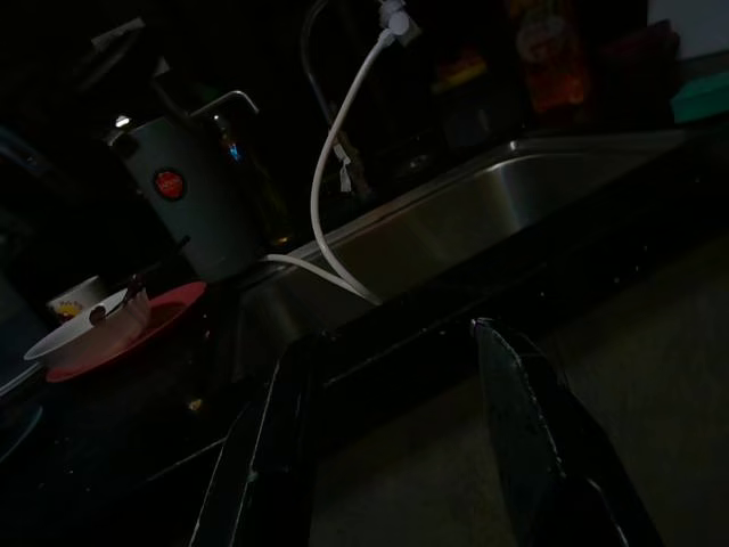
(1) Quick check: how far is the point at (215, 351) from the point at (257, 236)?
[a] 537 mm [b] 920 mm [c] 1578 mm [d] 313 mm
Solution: [d] 313 mm
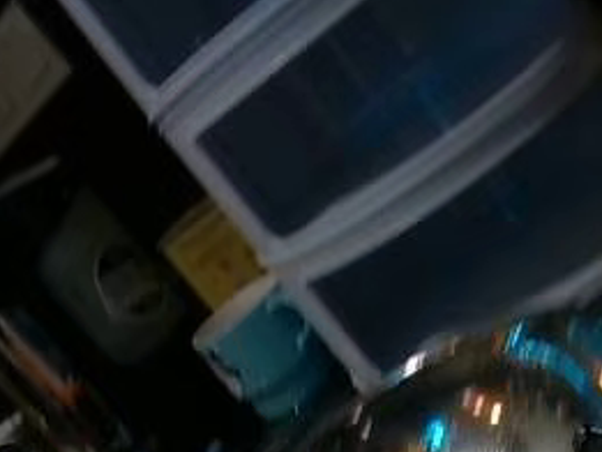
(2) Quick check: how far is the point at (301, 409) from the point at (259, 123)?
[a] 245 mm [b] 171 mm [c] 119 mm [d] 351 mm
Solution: [a] 245 mm
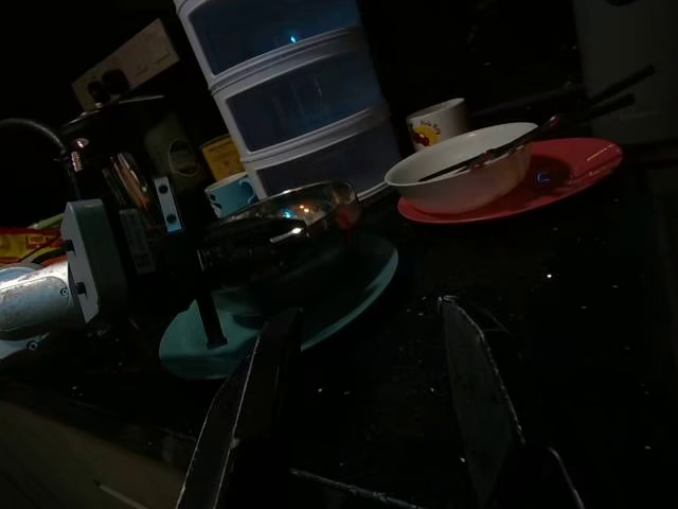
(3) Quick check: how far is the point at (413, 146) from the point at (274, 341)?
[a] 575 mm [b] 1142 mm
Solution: [a] 575 mm
